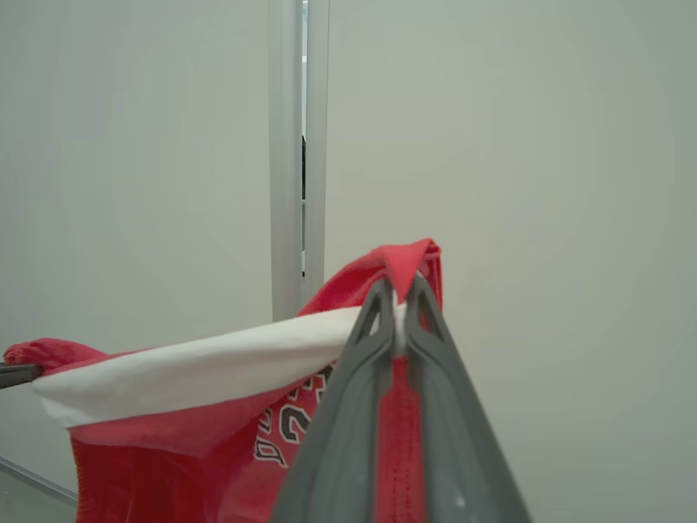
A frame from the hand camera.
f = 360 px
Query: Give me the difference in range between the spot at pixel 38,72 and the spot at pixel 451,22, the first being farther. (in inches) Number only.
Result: 10
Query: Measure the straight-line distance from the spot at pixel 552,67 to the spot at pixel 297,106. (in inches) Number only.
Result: 12
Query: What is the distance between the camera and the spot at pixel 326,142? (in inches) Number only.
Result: 18
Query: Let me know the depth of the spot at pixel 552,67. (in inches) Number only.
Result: 14
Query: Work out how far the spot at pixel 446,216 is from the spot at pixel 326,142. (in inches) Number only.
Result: 7
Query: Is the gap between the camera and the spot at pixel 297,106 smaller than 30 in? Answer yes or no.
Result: yes
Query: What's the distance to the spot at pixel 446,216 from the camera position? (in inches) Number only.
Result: 16
